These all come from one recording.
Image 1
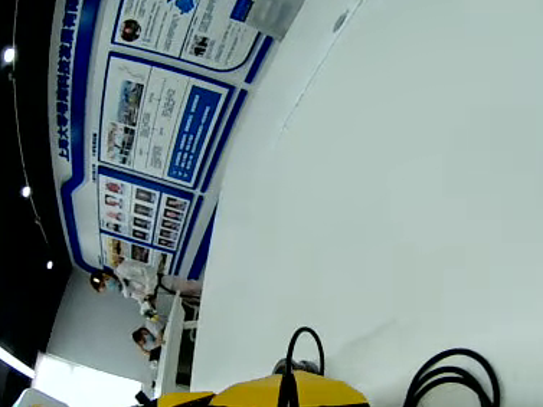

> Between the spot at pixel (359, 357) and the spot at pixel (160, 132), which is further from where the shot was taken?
The spot at pixel (160, 132)
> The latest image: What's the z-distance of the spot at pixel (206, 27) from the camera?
~6 ft
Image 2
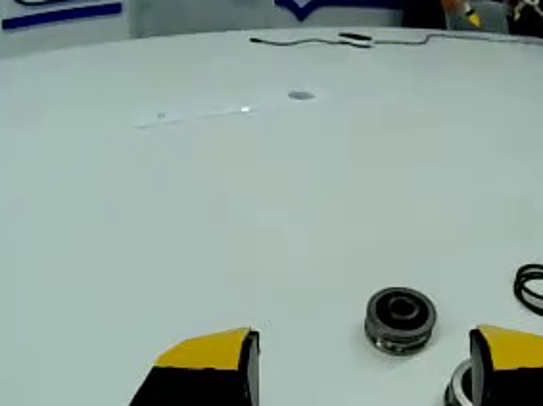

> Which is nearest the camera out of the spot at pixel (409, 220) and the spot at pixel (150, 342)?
The spot at pixel (150, 342)
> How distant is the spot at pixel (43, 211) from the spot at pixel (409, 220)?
~1 ft
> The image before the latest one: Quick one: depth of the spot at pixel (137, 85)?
~7 ft
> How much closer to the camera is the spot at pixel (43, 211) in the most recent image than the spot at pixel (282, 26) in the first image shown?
2 ft
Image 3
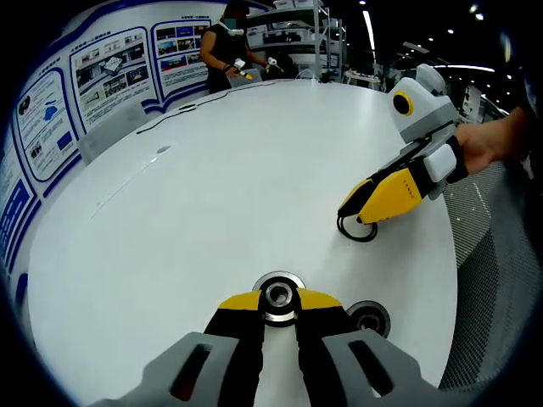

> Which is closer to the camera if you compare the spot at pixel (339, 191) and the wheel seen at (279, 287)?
The wheel seen at (279, 287)
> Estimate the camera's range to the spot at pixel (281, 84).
~3 ft
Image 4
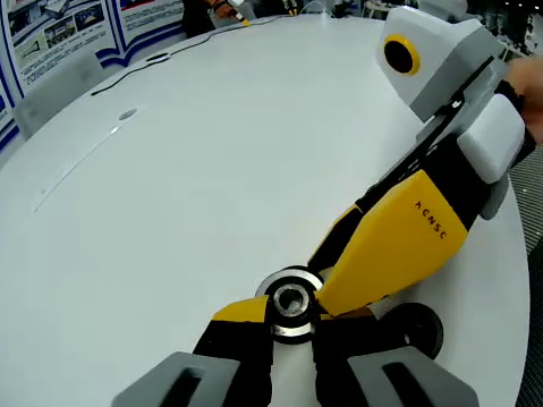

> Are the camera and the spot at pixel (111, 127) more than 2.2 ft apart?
No
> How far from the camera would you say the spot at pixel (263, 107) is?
~1 ft
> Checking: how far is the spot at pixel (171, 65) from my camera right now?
~2 ft
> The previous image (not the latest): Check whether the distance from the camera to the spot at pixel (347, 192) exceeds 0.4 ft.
Yes
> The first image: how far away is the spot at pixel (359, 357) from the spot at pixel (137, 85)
~8 ft
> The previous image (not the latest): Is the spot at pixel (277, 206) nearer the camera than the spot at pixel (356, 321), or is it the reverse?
The spot at pixel (356, 321)
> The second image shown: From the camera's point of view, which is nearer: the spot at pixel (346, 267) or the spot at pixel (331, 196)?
The spot at pixel (346, 267)
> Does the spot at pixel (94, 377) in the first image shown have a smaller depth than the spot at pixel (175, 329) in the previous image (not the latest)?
No
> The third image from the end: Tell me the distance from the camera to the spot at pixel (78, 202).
~1 ft
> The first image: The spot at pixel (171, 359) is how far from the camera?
~6 ft
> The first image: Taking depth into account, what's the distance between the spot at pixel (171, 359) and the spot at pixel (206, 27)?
~7 ft
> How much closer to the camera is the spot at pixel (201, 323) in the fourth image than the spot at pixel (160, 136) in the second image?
1 ft
